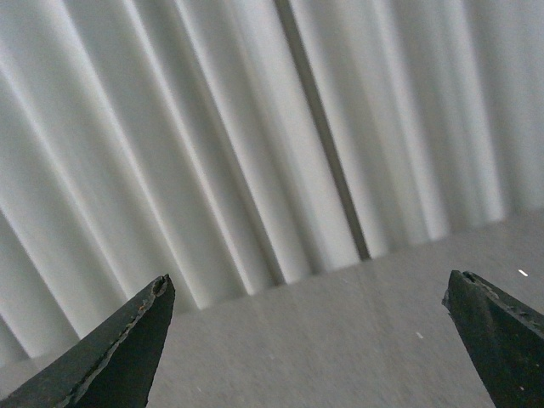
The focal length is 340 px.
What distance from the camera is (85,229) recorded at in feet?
2.240

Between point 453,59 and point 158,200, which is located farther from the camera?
point 158,200

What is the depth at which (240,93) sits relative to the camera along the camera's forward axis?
58.5cm

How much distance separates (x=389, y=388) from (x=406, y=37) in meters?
0.505

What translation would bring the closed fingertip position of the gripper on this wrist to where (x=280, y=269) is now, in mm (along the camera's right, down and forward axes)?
(8, 103, 596)

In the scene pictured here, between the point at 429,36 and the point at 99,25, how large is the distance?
0.540 m

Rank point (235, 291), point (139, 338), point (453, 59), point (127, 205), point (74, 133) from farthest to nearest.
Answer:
point (235, 291), point (127, 205), point (74, 133), point (453, 59), point (139, 338)

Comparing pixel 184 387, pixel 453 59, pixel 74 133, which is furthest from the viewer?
pixel 74 133

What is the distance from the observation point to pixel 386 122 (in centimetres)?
58.6

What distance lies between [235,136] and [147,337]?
543mm

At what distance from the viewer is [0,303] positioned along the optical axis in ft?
2.307

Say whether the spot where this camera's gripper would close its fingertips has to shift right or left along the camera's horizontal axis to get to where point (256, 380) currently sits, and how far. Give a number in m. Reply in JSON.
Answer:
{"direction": "left", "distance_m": 0.029}

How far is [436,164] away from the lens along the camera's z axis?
597 millimetres

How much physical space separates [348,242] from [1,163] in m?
0.664

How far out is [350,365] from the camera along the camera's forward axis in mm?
415

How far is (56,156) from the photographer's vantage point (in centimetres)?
61.8

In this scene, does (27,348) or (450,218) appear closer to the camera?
(450,218)

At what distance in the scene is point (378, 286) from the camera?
550 millimetres

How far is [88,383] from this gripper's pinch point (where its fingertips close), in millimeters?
58

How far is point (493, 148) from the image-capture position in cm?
58.0

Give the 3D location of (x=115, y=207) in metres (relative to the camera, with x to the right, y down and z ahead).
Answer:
(-0.310, -0.001, 0.665)

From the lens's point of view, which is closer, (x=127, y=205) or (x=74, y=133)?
(x=74, y=133)

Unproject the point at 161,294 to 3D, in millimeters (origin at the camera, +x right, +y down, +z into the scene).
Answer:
(-30, 23, 91)

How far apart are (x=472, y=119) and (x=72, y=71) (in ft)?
2.276

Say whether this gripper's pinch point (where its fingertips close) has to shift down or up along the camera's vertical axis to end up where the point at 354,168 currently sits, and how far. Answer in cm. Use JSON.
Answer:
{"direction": "up", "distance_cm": 9.2}

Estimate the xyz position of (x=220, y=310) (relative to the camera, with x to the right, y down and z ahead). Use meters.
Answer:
(-0.100, 0.198, 0.654)

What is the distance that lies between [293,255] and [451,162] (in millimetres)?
339
